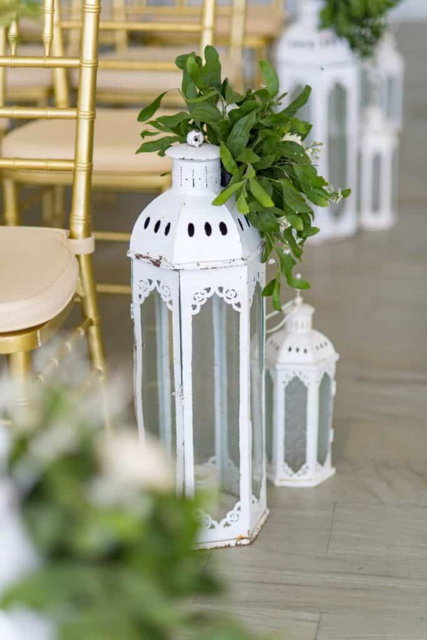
<question>distance camera the greenery arrangement near (251, 155)
Give it in feet. No need to be exact. Answer in a sentence.</question>
<answer>The z-distance from the camera to the greenery arrangement near (251, 155) is 7 feet.</answer>
<question>How far does the ivory chair cushion near (151, 77) lie from the point of view of this shot? Give it in feet. No need to be exact. Answer in a sentence.</question>
<answer>In camera coordinates, the ivory chair cushion near (151, 77) has a depth of 12 feet.</answer>
<question>What's the z-distance of the spot at pixel (54, 524) from the camera? Give it in feet. No need to be exact. Answer in a sentence.</question>
<answer>The camera is separated from the spot at pixel (54, 524) by 4 feet.</answer>
<question>how far is the ivory chair cushion near (151, 77) from the greenery arrangement near (251, 155) in real life
Give it in feet. No need to be exact. Answer in a sentence.</question>
<answer>The real-world distance between the greenery arrangement near (251, 155) and the ivory chair cushion near (151, 77) is approximately 4 feet.</answer>
<question>Determine whether the spot at pixel (405, 297) is positioned farther from the camera than the spot at pixel (165, 502).</question>
<answer>yes</answer>
